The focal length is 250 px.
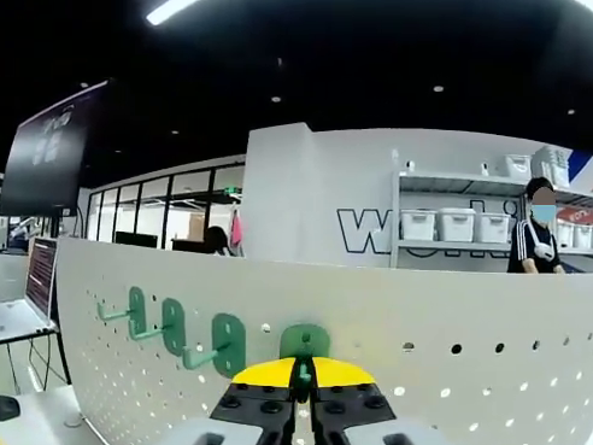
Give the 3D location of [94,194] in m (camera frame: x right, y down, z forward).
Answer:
(-5.172, -0.808, 5.015)

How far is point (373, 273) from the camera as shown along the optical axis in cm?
11.9

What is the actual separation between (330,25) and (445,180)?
163.1 cm

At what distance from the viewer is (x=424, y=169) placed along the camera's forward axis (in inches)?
94.63

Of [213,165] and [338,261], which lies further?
[213,165]

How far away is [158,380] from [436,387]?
0.212 meters

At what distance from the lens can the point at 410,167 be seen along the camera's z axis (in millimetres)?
1968

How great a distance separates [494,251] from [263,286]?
2.778 meters

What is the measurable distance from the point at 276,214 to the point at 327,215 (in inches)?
21.44

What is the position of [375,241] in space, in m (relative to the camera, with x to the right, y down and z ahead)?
(0.807, 0.192, 2.519)

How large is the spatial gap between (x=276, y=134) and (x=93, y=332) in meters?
2.958

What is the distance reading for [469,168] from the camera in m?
2.221

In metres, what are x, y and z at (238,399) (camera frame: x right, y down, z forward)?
(-0.019, 0.055, 0.064)

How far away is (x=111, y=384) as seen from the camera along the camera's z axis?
0.654 feet

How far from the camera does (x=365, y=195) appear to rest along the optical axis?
8.579 feet

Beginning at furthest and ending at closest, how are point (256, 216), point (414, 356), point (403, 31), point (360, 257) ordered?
1. point (256, 216)
2. point (360, 257)
3. point (403, 31)
4. point (414, 356)

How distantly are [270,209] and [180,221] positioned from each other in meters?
2.184

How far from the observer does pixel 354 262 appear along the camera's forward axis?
8.414ft

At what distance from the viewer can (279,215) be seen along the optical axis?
2.746m

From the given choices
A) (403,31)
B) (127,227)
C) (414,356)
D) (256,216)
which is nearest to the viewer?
(414,356)

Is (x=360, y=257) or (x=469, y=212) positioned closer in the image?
(x=469, y=212)

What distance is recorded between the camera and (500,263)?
6.467ft
